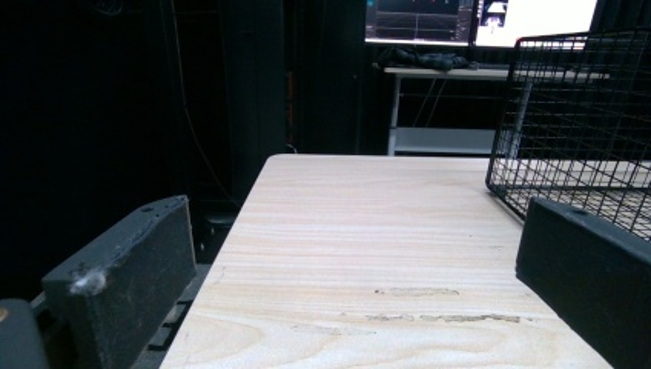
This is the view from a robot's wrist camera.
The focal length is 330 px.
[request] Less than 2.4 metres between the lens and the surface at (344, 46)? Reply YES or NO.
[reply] YES
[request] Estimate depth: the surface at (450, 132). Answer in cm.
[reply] It's about 205.7 centimetres away.
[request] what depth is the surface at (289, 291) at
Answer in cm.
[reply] Depth: 22.6 centimetres.
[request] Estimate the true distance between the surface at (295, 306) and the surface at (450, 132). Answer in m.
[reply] Around 2.046 metres, point to point.
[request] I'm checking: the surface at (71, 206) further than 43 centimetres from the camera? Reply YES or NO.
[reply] YES
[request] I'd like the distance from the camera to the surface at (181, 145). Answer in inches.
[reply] That's 52.1 inches.
